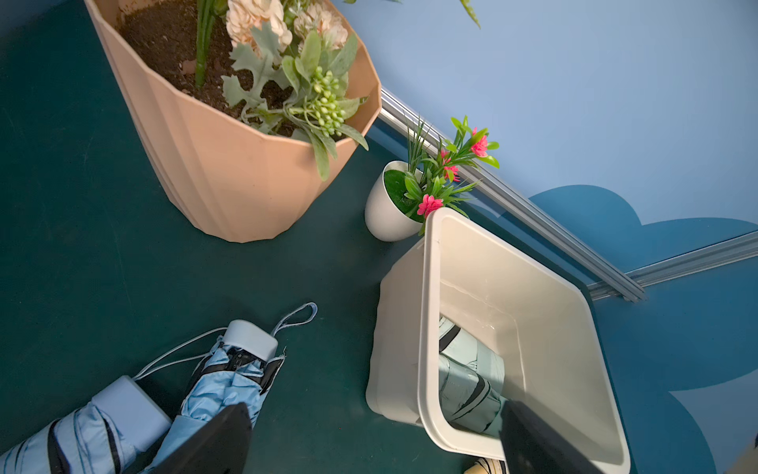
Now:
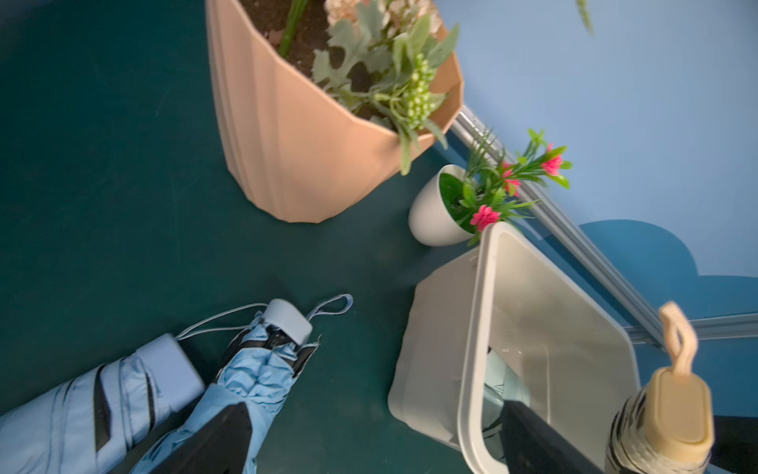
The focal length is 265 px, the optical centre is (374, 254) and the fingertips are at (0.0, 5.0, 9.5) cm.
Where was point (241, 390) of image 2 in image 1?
[206, 416]
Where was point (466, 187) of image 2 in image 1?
[407, 180]
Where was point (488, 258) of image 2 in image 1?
[432, 245]
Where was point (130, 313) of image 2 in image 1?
[82, 362]
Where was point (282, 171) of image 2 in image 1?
[215, 196]
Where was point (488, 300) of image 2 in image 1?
[438, 283]
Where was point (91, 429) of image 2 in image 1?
out of view
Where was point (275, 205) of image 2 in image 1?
[221, 228]
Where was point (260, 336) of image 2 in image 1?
[220, 359]
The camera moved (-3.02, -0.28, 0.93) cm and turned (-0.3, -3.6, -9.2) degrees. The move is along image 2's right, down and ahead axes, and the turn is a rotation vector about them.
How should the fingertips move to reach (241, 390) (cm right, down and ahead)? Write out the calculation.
Same point in image 1: (206, 416)
Lens distortion: small
Without the rotation = (206, 416) rotated by (0.3, 3.6, 9.2) degrees = (207, 381)
Parallax in x = 207 - 241 = -34 px
Pixels from centre = 207 - 374 = -167 px
Depth = (focal length · move right - pixels from centre · move ahead) / parallax = (265 · (-3.02) - (-167) · 0.93) / (-34) = (-800.3 - (-155.31)) / (-34) = -644.99 / (-34) = 19.0 cm
Right of the camera ≈ -9.5 cm
Down from the camera ≈ 9.0 cm
Offset = (right, down, depth) - fingertips = (-9.5, 9.0, 19.0) - (0.0, 5.0, 9.5) = (-9.5, 4.0, 9.5) cm
Between the fingers? no
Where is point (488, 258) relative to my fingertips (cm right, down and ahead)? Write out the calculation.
Same point in image 1: (432, 245)
Lens distortion: small
Without the rotation = (432, 245) rotated by (0.3, 3.6, 9.2) degrees = (450, 254)
Parallax in x = 450 - 488 = -38 px
Pixels from centre = 450 - 374 = 76 px
Depth = (focal length · move right - pixels from centre · move ahead) / parallax = (265 · (-3.02) - 76 · 0.93) / (-38) = (-800.3 - 70.68) / (-38) = -870.98 / (-38) = 22.9 cm
Right of the camera = (x - centre x) · depth / focal length = (488 - 374) · 22.9 / 265 = 9.9 cm
Down from the camera = (y - centre y) · depth / focal length = (258 - 254) · 22.9 / 265 = 0.3 cm
Offset = (right, down, depth) - fingertips = (9.9, 0.3, 22.9) - (0.0, 5.0, 9.5) = (9.9, -4.7, 13.4) cm
Between the fingers? no
